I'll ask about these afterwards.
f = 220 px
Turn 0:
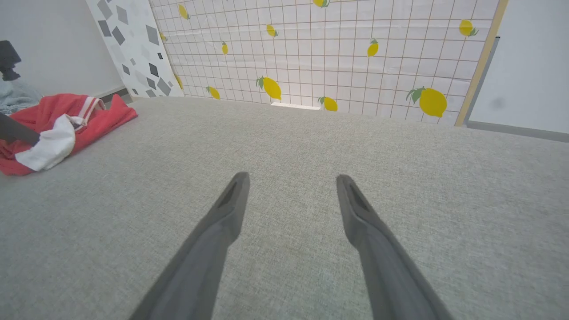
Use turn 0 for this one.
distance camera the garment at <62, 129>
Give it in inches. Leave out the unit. 9.7
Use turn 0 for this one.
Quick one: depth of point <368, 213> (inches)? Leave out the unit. 3.2
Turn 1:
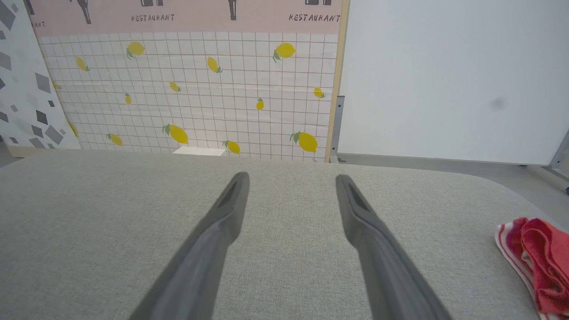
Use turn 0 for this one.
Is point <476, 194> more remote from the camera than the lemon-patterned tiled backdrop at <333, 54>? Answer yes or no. No.
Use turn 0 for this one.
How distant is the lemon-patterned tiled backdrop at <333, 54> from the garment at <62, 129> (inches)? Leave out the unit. 25.8
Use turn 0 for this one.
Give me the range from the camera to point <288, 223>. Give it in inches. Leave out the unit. 6.2
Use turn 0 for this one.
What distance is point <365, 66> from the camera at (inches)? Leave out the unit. 25.3
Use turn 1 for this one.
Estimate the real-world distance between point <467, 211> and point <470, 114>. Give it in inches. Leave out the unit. 31.8
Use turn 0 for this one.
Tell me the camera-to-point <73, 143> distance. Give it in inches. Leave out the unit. 10.2
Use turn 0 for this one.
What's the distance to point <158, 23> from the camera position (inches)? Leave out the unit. 35.7
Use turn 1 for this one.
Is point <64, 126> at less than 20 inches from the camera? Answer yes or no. No.
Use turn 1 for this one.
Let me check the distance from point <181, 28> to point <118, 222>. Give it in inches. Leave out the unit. 27.6
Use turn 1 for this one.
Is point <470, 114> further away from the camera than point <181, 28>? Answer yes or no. Yes.
